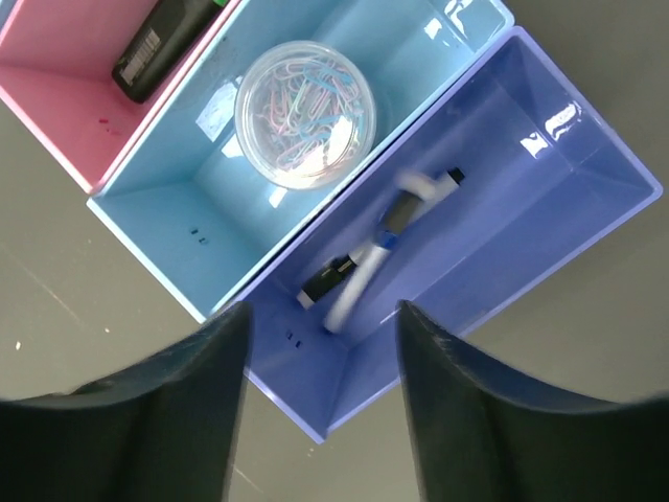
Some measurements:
Along the viewing direction, how far away is the surface at [364, 267] (m)? Just the number.
Answer: 0.227
What's the depth of the surface at [642, 254] in this frame (m)? Just the number.
Answer: 0.202
I'd like the distance from the camera to the surface at [40, 230]. (in m) Just the number.
Answer: 0.284
Estimate how far the surface at [156, 92] lies from the surface at [40, 230] in the physical scene. (in m) Just the number.
Answer: 0.139
am i right that the surface at [179, 392] is further from camera than the surface at [156, 92]
Write 1 for yes and 0 for no.
Answer: 0
Tell me the distance from the camera to the surface at [401, 110]. (in m) Just the number.
Answer: 0.207
